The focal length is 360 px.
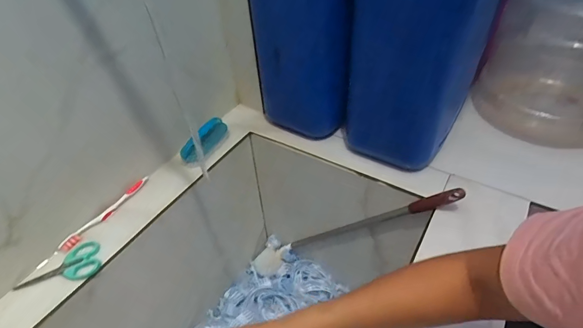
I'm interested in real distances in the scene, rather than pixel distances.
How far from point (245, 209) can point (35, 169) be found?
42.7cm

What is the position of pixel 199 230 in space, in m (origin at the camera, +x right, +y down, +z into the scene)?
(-0.208, 0.151, 0.804)

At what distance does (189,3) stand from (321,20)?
259 millimetres

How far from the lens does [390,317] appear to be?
374 mm

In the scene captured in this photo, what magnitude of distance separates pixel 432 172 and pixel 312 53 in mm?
314

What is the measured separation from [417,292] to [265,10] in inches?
19.58

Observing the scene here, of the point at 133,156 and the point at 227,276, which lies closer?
the point at 133,156

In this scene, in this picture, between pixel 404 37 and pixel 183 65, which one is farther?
pixel 404 37

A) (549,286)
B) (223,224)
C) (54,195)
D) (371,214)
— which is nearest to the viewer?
(549,286)

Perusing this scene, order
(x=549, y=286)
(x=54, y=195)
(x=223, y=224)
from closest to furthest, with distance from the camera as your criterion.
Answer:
(x=549, y=286) → (x=54, y=195) → (x=223, y=224)

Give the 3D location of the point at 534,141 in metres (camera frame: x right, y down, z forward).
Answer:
(0.491, -0.044, 0.720)

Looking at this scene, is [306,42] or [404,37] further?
[404,37]

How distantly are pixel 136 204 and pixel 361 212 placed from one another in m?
0.43

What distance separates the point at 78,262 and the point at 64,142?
0.645ft

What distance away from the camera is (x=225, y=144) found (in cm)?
73.1

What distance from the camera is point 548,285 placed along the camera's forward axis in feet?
0.91

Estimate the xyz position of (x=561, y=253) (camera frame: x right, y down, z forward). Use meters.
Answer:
(0.205, 0.068, 0.270)

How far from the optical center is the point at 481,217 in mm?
606

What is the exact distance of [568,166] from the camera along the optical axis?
2.435 feet

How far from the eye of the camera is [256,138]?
0.77 m

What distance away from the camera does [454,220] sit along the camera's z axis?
23.99 inches

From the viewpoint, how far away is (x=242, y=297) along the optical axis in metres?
0.88

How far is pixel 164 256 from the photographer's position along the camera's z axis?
0.77m
